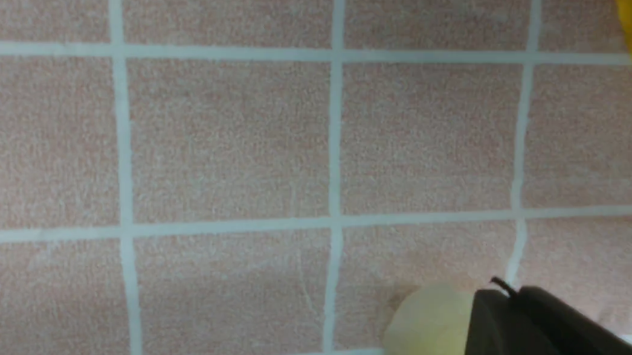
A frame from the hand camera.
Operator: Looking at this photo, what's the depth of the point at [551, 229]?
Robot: 14.6 cm
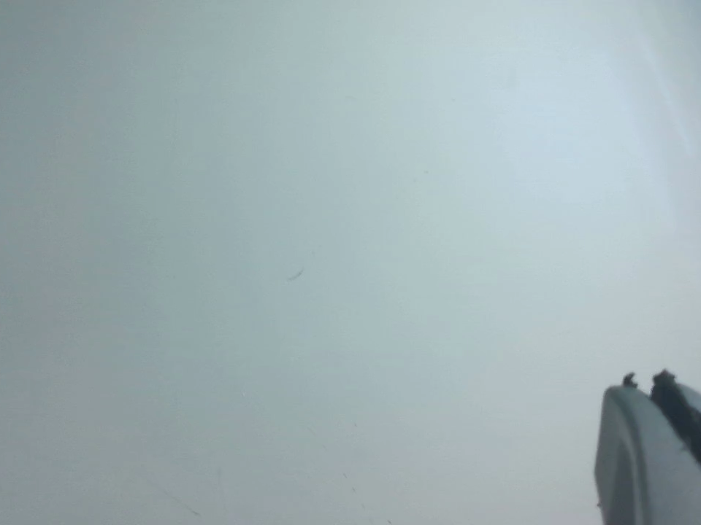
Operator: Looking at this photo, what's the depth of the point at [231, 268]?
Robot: 41.7 cm
